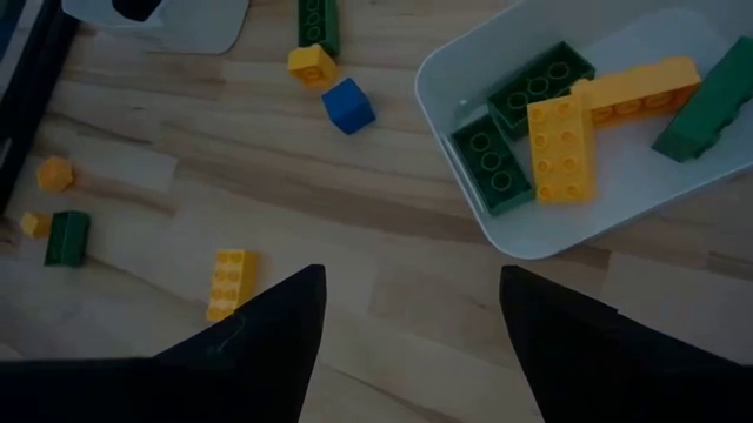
(1) From the camera's view, which side of the gripper is the green brick at (x=542, y=81) on, left or right?
Solution: right
(2) Trimming a strip off just one side edge, which side, left or right, would you crop to cut out the yellow brick at (x=560, y=125) but keep the small yellow block at (x=312, y=66)?
Solution: right
(3) In a left-right mirrored copy of the photo, which side of the yellow brick at (x=560, y=125) is the small yellow block at (x=312, y=66) on, right or left?
Solution: right
(4) If the camera were focused on the small yellow block at (x=312, y=66), would switching to the yellow brick at (x=560, y=125) mean focusing nearer?
Solution: yes
(5) If the camera image were accidentally flipped horizontally once, which side of the gripper would the green brick at (x=542, y=81) be on, left or right?
Solution: left
